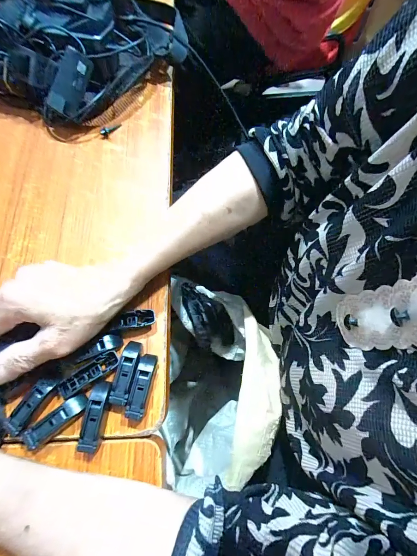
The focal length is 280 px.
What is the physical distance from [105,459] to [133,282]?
0.161 metres

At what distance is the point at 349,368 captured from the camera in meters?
0.203

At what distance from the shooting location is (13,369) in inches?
8.86

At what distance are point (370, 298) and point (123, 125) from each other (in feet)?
1.189

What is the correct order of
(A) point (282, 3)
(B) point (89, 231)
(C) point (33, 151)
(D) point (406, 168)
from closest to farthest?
(D) point (406, 168) < (B) point (89, 231) < (C) point (33, 151) < (A) point (282, 3)

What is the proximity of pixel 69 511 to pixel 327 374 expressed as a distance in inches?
8.27

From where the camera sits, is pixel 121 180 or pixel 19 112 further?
pixel 19 112

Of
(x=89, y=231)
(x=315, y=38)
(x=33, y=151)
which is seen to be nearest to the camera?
(x=89, y=231)

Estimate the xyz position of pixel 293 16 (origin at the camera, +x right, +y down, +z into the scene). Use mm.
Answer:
(200, -619, 656)

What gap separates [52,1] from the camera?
373mm

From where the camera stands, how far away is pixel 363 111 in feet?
0.622

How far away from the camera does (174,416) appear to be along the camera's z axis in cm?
44.6

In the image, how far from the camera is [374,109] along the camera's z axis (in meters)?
0.182

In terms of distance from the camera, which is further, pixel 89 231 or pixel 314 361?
pixel 89 231

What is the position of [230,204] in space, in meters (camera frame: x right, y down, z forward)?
(0.021, -0.071, 0.269)

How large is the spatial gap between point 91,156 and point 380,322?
365 mm

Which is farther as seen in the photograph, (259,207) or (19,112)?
(19,112)

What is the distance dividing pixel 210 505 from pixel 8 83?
499 mm

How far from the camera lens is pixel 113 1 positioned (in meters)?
0.395

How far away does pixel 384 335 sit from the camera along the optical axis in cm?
18.0

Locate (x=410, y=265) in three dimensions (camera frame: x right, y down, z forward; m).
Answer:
(0.116, -0.007, 0.159)

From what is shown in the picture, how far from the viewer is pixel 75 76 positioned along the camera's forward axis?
0.337m

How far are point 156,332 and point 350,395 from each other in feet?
0.585
